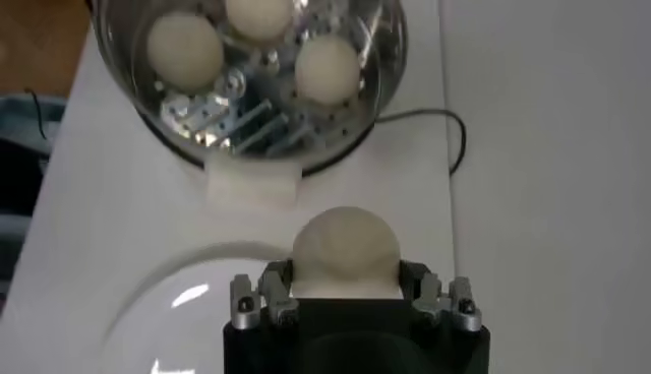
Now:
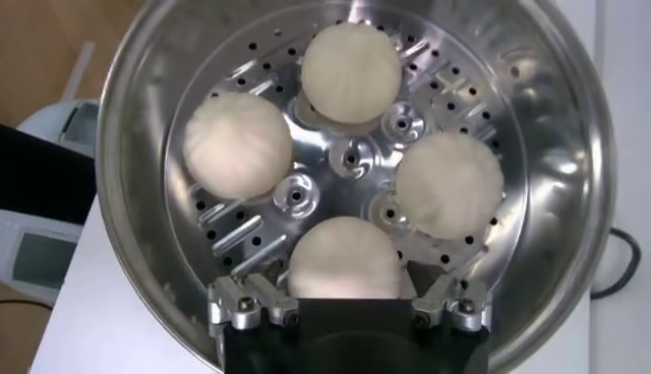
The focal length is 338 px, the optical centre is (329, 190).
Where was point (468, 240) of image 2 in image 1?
[345, 104]
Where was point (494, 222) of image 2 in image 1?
[362, 95]
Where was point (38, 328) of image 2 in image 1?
out of view
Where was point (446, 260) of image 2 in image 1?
[332, 118]
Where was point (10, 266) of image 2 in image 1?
out of view
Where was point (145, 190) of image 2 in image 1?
[126, 70]
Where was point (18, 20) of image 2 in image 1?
out of view
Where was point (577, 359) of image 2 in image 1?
[446, 216]
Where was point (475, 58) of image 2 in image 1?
out of view
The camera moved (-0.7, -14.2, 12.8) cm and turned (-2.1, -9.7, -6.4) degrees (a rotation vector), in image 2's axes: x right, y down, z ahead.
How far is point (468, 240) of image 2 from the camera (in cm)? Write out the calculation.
Match in image 1: (345, 104)
Lens distortion: small
With the camera's turn undone = (345, 104) rotated by (2.1, 9.7, 6.4) degrees = (414, 94)
Parallax in y = 94 - 240 = -146 px
Pixels from centre = 94 - 190 = -96 px
Depth = (focal length · move down - pixels from centre · move ahead) / parallax = (338 · (-14.2) - (-96) · 12.8) / (-146) = (-4799.6 - (-1228.8)) / (-146) = -3570.8 / (-146) = 24.5 cm
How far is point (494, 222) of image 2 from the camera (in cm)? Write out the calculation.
Match in image 1: (362, 95)
Lens distortion: small
With the camera's turn undone = (362, 95) rotated by (2.1, 9.7, 6.4) degrees = (434, 86)
Parallax in y = 86 - 222 = -136 px
Pixels from centre = 86 - 190 = -104 px
Depth = (focal length · move down - pixels from centre · move ahead) / parallax = (338 · (-14.2) - (-104) · 12.8) / (-136) = (-4799.6 - (-1331.2)) / (-136) = -3468.4 / (-136) = 25.5 cm
